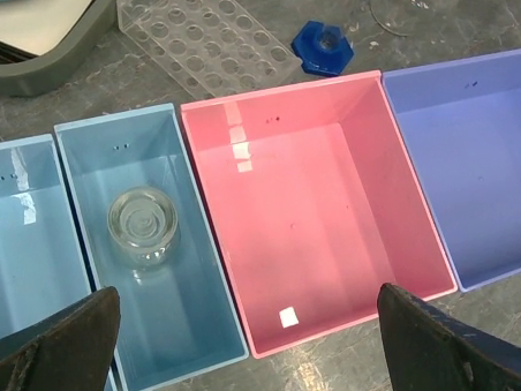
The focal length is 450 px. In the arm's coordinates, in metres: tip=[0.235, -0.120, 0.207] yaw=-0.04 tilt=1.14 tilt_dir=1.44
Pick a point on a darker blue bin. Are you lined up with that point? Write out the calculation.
Darker blue bin: pixel (190, 321)
Where the gripper would land if lowered vertically: (200, 330)
Gap right in the picture ≈ -0.007 m
Gap up in the picture ≈ 0.007 m
Picture right, in the arm's axes = (cos(yaw), sin(yaw)) = (cos(-0.04), sin(-0.04)) = (0.999, -0.040)
Picture up, in the arm's axes = (-sin(yaw), cos(yaw)) = (0.040, 0.999)
Move = gap right × picture right + gap up × picture up = -0.007 × (0.999, -0.040) + 0.007 × (0.040, 0.999) = (-0.007, 0.007) m
Target = tip + move = (0.235, -0.120) + (-0.007, 0.007) = (0.228, -0.113) m
Length of the move = √((-0.007)² + 0.007²) = 0.010 m
Lined up (within 0.02 m)? 0.010 < 0.02, so yes
